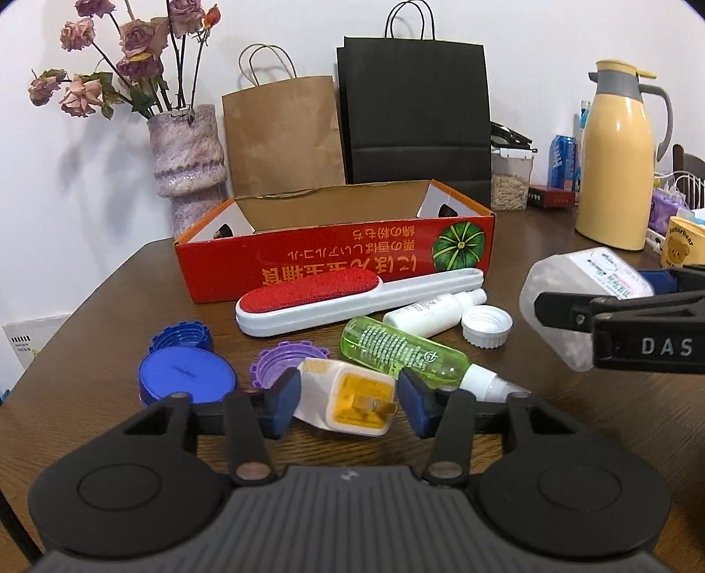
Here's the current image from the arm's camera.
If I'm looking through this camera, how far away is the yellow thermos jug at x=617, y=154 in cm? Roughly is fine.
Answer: Estimated at 34 centimeters.
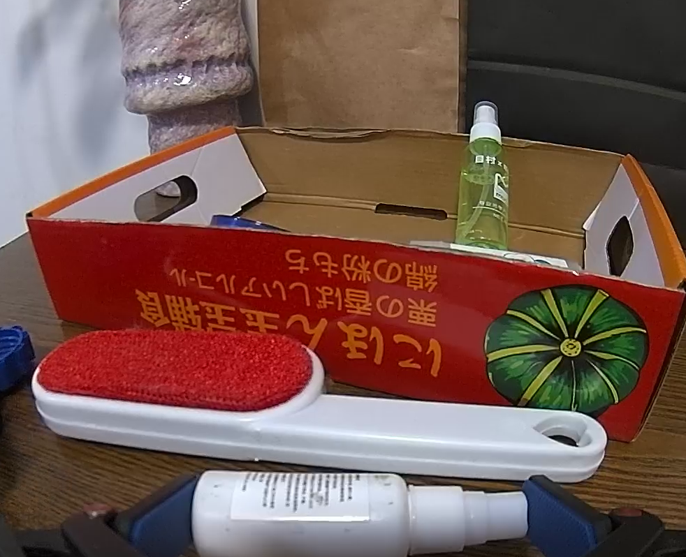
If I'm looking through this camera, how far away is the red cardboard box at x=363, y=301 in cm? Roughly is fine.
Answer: Estimated at 20 centimeters.
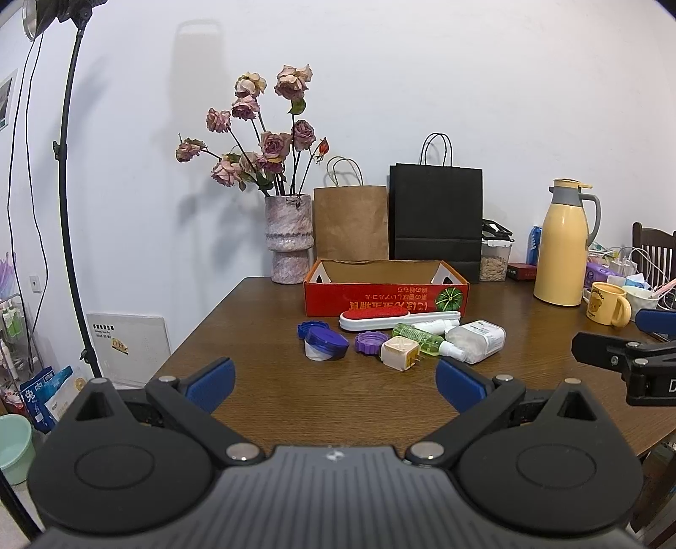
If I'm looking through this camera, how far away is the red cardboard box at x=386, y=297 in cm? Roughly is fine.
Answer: Estimated at 61 centimeters.
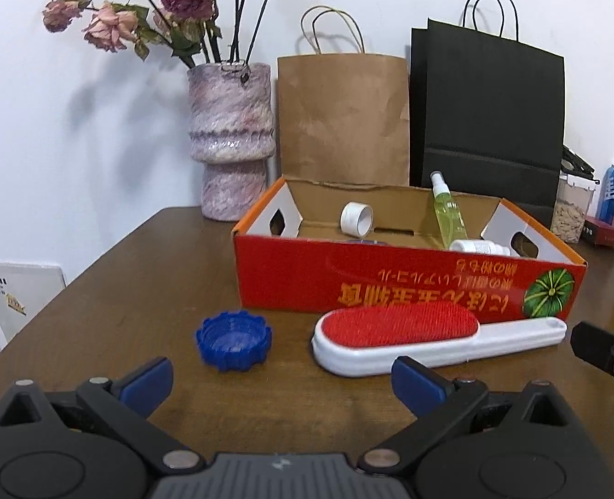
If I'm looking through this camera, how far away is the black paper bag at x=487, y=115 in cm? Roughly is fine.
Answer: Estimated at 44 centimeters.
